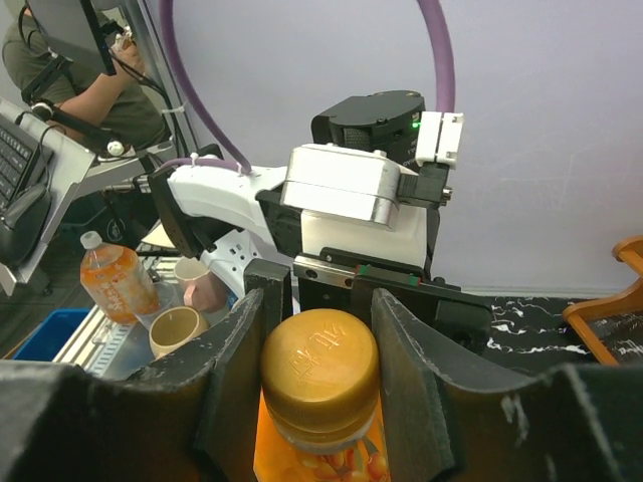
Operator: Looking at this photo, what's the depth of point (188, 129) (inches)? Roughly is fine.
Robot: 26 inches.
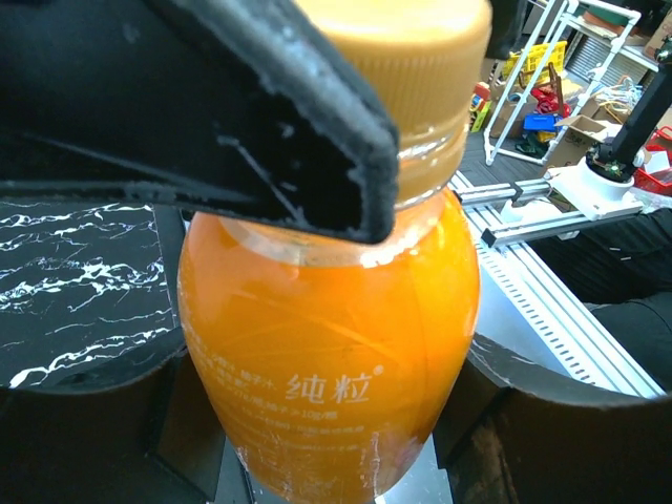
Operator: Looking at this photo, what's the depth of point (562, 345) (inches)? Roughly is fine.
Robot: 25 inches.
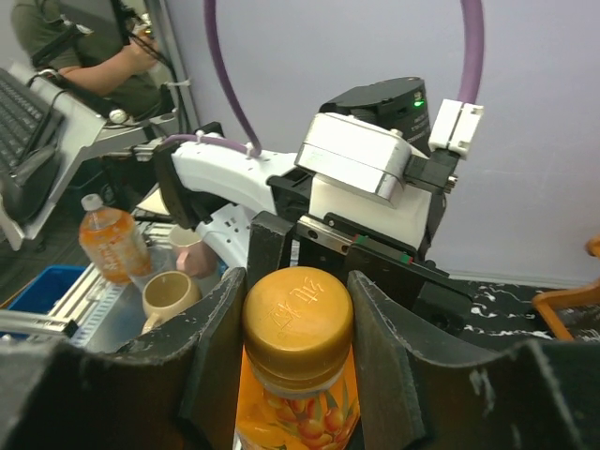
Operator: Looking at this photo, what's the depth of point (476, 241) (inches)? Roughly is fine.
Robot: 29 inches.
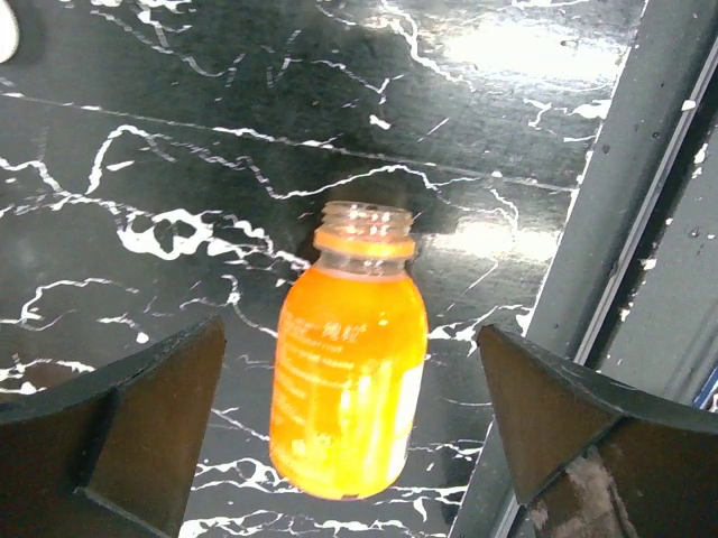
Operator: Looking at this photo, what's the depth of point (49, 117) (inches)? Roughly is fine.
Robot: 7 inches.
